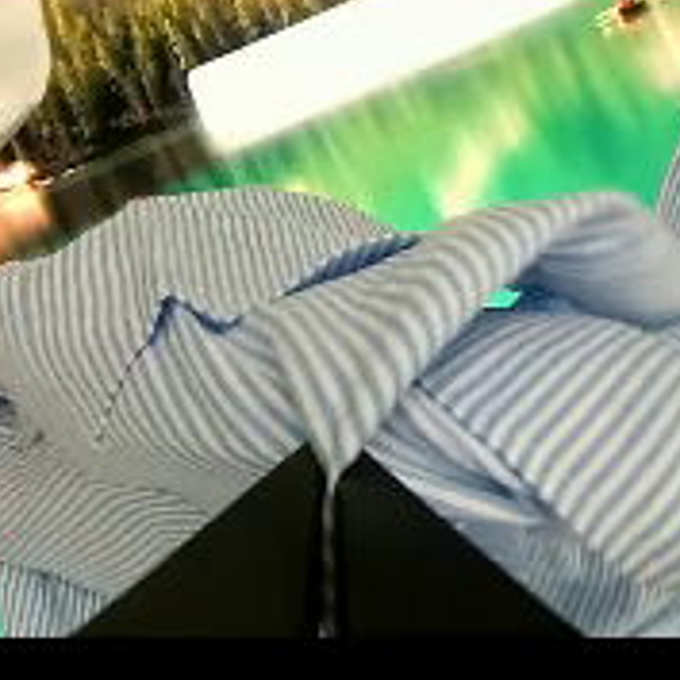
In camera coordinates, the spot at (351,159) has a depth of 40.7cm.
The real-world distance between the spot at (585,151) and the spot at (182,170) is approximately 17.7cm.
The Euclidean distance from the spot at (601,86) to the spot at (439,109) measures 6.9cm.
